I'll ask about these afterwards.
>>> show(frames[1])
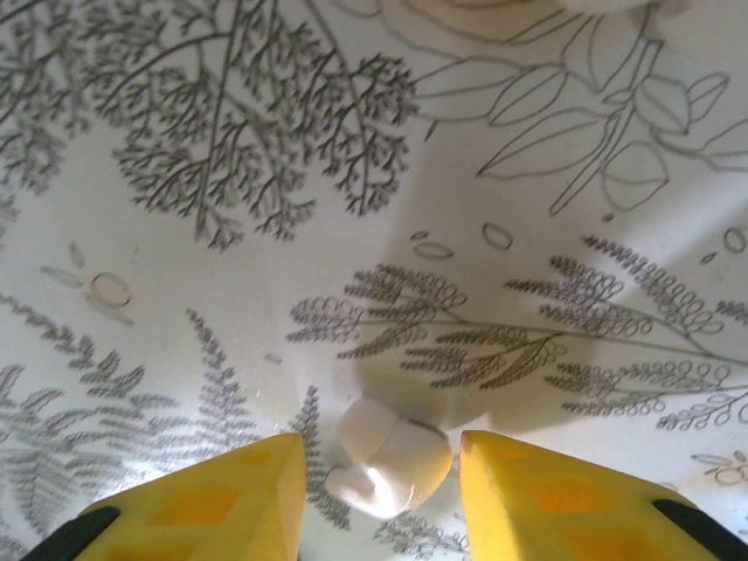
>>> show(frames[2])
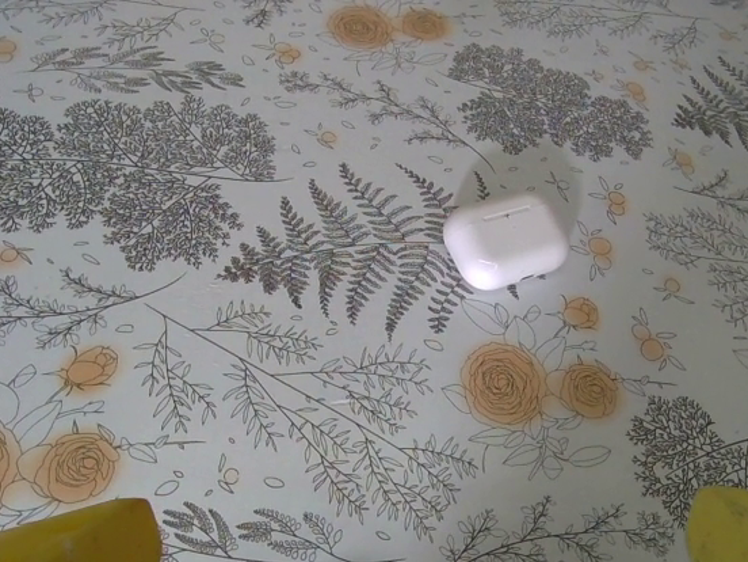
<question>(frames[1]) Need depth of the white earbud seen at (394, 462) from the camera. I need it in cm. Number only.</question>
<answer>8.8</answer>
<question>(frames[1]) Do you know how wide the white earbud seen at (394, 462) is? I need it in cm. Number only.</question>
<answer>2.2</answer>
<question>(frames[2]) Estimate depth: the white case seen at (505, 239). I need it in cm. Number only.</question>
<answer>24.8</answer>
